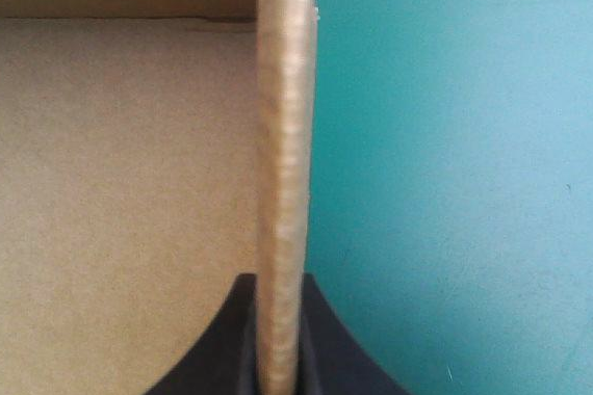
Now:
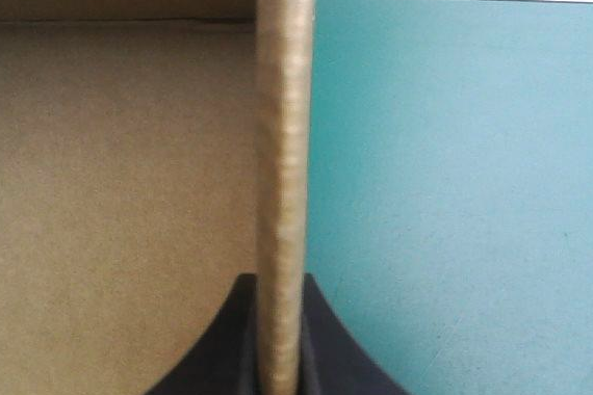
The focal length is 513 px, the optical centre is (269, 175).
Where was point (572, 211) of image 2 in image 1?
[575, 162]
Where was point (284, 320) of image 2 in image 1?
moved
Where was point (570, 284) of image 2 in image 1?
[571, 234]
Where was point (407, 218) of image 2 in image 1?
[411, 181]
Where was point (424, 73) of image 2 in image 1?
[428, 38]
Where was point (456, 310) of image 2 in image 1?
[458, 265]
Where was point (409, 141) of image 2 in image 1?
[413, 107]
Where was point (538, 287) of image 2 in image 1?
[539, 239]
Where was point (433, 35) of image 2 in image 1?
[436, 0]
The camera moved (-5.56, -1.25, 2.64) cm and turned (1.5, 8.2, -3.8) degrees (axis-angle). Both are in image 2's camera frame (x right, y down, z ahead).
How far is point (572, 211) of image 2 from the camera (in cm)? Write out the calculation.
Match in image 1: (575, 162)
Lens distortion: small
Corrected for the turn = (575, 162) rotated by (-1.5, -8.2, 3.8) degrees = (483, 192)
Shift in x = 483 - 572 = -89 px
Pixels from centre = 483 - 269 = 214 px
Depth = (focal length × move right - pixels from centre × move ahead) / shift = (513 × (-5.56) - 214 × 2.64) / (-89) = (-2852.28 - 564.96) / (-89) = -3417.24 / (-89) = 38.4 cm
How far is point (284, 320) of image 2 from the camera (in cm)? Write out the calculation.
Match in image 1: it moved, so can't triangulate
Depth by eye ≈ 7.9 cm
